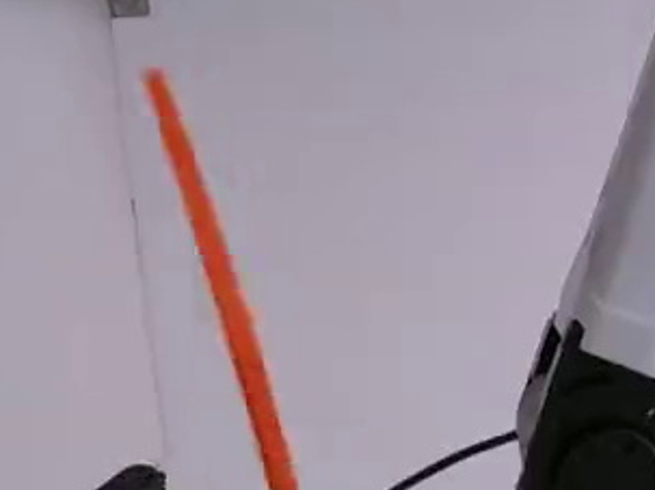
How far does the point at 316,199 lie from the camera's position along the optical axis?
32.28 inches

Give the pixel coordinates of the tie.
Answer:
(236, 359)

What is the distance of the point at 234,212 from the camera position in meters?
0.836

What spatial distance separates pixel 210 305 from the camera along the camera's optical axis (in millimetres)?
860

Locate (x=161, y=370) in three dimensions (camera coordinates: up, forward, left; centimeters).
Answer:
(-12.4, 88.3, 16.3)

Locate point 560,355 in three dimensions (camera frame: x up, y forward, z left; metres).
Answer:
(-0.037, 0.276, -0.077)

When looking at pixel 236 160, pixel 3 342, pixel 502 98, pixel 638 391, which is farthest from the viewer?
pixel 236 160

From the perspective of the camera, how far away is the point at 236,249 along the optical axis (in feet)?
2.770

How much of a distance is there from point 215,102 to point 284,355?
256 mm

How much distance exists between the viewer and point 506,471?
855 mm

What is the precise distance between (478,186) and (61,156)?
1.194 ft

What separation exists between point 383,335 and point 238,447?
0.192m

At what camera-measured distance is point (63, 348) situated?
27.96 inches

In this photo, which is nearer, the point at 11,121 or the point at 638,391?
the point at 638,391

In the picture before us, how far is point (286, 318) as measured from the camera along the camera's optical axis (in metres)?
0.852

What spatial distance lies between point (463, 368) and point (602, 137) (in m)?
0.262

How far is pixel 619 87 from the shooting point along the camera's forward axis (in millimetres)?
744
